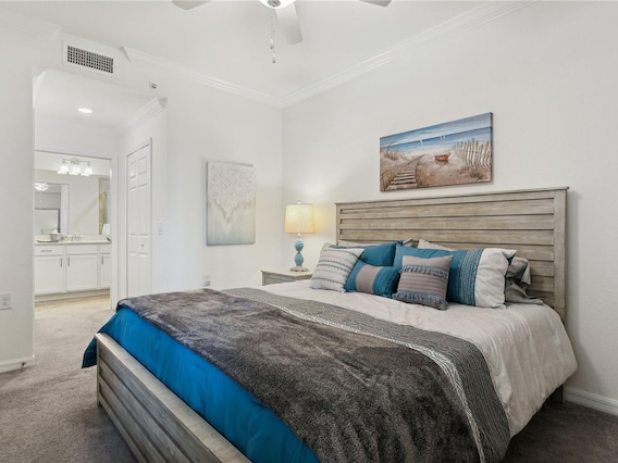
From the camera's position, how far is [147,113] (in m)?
4.16

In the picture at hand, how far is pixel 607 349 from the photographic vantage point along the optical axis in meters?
2.14

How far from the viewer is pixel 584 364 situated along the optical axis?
7.27ft

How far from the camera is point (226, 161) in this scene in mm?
4133

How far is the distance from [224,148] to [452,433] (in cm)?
368

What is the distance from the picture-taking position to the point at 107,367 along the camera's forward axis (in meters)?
2.08

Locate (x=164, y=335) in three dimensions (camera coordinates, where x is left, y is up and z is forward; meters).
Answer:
(0.67, -0.49, 1.69)

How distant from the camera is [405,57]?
127 inches

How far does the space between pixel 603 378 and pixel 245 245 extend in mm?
3422

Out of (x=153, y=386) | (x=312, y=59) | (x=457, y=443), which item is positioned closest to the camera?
(x=457, y=443)

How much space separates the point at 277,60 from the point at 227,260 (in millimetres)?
2214

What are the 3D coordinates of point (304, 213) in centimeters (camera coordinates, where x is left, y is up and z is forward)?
(5, 20, 395)

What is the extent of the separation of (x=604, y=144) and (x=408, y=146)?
54.9 inches

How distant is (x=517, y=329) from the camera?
70.3 inches

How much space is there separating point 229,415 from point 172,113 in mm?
3370

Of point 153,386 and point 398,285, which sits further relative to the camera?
point 398,285

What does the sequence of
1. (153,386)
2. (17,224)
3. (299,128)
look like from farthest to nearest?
(299,128), (17,224), (153,386)

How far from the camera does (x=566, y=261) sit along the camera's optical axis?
2.25m

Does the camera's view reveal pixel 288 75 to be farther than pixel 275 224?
No

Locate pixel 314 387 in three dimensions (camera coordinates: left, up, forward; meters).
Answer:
(-0.02, -0.46, 1.04)

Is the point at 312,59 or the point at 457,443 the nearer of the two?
the point at 457,443

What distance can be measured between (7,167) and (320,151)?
2.81 metres

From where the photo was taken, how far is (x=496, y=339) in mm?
1608
